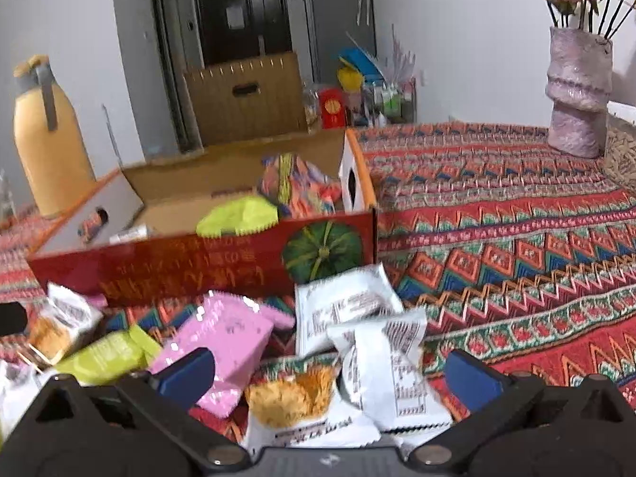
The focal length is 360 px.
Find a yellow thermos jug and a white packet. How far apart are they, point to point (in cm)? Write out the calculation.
Yellow thermos jug: at (46, 127), depth ≈ 43.6 cm
White packet: at (360, 292), depth ≈ 23.1 cm
Difference in the image plane ≈ 58.7 cm
Depth difference = 43.6 − 23.1 = 20.5 cm
Straight-line distance = √(difference in the image plane² + depth difference²) = √(58.7² + 20.5²) = 62.2 cm
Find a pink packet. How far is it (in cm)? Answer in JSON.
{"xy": [231, 324], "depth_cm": 23.0}
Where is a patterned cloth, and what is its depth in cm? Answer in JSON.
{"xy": [537, 266], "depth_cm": 27.7}
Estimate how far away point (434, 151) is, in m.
0.530
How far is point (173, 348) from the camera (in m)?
0.215
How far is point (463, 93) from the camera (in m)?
1.245
